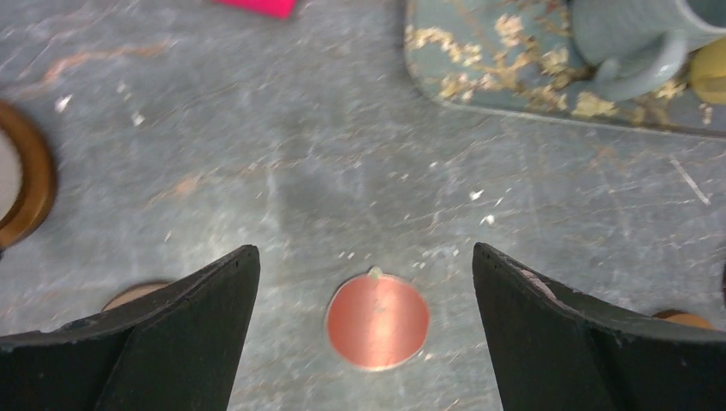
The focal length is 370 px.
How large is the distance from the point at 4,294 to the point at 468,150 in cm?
35.6

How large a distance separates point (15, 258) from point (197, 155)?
0.138 m

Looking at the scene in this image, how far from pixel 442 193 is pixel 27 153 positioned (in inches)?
11.57

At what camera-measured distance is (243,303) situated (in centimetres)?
13.0

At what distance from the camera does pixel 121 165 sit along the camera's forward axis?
26.2cm

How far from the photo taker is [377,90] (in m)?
0.297

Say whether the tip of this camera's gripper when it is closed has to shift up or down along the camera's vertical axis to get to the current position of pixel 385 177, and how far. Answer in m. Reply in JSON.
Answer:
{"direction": "up", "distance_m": 0.042}

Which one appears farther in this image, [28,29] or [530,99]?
[530,99]

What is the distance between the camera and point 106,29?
0.842 feet

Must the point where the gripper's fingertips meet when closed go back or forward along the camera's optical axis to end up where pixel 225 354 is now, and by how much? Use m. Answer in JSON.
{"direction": "back", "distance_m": 0.036}

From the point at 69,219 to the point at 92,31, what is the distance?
0.132 m

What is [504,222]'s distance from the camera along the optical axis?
0.323 meters

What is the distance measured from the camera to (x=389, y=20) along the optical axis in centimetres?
29.7

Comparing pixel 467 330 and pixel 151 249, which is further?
pixel 467 330

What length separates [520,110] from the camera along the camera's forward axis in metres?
0.319

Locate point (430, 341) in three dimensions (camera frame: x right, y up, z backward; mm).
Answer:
(52, -114, -313)

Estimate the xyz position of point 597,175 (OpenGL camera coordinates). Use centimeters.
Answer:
(21.2, 2.9, -34.1)

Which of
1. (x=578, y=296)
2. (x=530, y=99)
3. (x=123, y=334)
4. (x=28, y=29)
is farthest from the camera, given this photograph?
(x=530, y=99)

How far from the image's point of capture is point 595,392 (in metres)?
0.069

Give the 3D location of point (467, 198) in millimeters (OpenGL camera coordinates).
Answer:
(83, 7, -315)

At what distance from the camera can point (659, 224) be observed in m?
0.357

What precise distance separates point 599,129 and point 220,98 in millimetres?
331

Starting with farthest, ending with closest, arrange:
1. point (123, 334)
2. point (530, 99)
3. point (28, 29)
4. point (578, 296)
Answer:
point (530, 99) > point (28, 29) > point (578, 296) > point (123, 334)

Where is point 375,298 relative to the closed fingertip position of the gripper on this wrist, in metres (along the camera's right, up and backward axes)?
(0.007, -0.056, -0.152)

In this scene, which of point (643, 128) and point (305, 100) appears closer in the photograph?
point (305, 100)

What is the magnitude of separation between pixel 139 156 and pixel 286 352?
18.2 centimetres

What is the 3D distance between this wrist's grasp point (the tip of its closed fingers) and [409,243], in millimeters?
161
